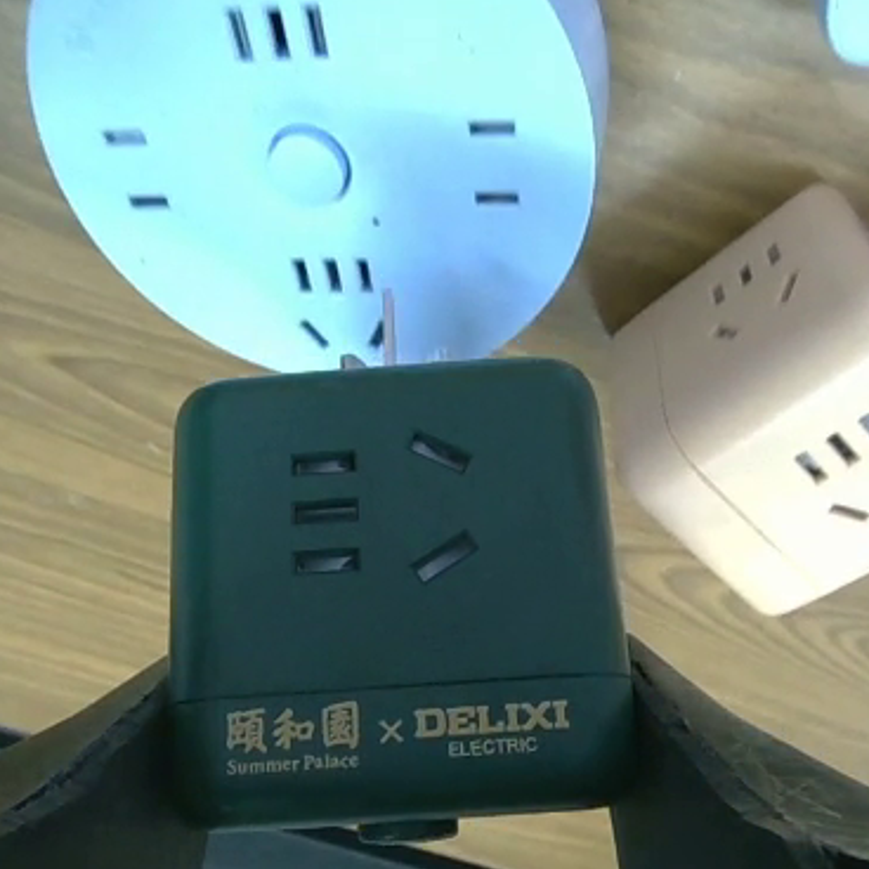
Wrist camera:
Question: Nudge the round white socket hub a little rightward in the picture: are the beige cube adapter @ column 806, row 433 and the round white socket hub then closer together or further apart?
Answer: closer together

Question: Project the centers of the beige cube adapter @ column 806, row 433 and the round white socket hub onto the image's horizontal axis. Which end of the resulting interval, left or right, comes from the beige cube adapter @ column 806, row 433?
Answer: right

